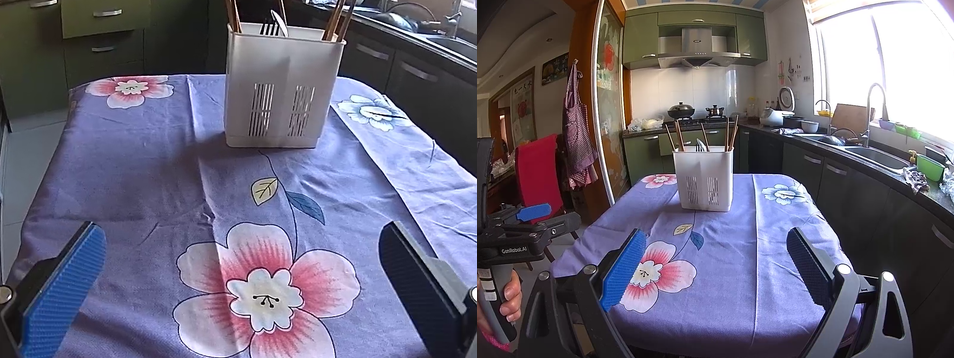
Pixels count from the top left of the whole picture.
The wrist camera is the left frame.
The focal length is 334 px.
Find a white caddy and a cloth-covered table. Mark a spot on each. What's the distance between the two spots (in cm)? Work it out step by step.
White caddy: at (281, 90), depth ≈ 41.2 cm
Cloth-covered table: at (148, 179), depth ≈ 37.6 cm
Offset across the image ≈ 19.2 cm
Depth offset = 41.2 - 37.6 = 3.6 cm
Total distance = √(offset across the image² + depth offset²) = √(19.2² + 3.6²) = 19.5 cm
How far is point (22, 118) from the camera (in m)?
1.634
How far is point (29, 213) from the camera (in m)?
0.305
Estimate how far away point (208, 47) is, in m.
2.010
